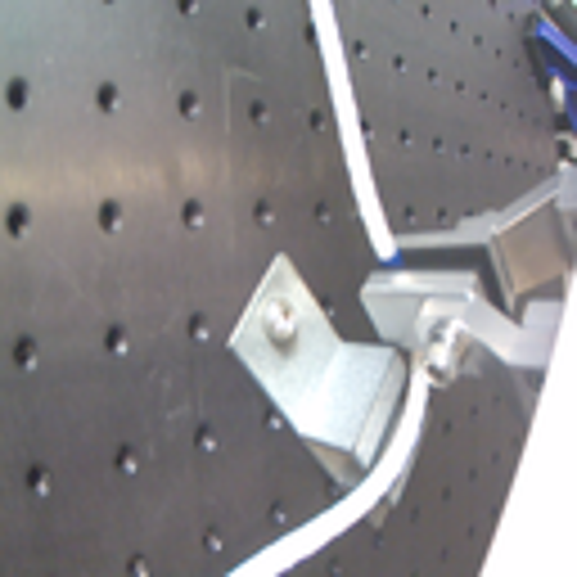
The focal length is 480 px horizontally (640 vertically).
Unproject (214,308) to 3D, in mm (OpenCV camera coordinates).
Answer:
(-21, 4, 141)

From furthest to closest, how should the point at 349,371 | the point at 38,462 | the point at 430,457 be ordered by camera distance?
the point at 430,457 → the point at 349,371 → the point at 38,462

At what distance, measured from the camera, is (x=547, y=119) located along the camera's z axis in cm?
29.0

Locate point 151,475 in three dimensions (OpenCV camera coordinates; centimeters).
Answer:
(-3.8, 3.9, 12.8)

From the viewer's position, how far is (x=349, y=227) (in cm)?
17.4

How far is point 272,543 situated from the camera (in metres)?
0.153

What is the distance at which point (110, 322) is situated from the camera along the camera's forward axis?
12.2cm

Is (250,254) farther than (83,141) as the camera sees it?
Yes

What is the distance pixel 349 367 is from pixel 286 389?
0.022 meters

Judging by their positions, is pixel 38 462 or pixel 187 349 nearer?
pixel 38 462

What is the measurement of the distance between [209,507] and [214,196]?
0.231 ft

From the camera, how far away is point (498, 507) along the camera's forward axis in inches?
9.74

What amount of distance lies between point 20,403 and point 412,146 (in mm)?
165

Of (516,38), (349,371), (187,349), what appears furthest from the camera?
(516,38)

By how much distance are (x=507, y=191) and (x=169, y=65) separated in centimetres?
19.8

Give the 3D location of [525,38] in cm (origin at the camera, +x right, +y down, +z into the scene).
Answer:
(15.5, -12.4, 27.1)

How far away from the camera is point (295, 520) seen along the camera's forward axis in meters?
0.159

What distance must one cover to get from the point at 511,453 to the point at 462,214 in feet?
0.380

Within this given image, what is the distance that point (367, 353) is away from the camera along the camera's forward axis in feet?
0.508

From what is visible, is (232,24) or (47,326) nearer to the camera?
(47,326)

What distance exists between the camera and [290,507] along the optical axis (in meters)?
0.158

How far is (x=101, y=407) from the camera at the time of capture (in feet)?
0.394

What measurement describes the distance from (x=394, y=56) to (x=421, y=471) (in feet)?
0.446
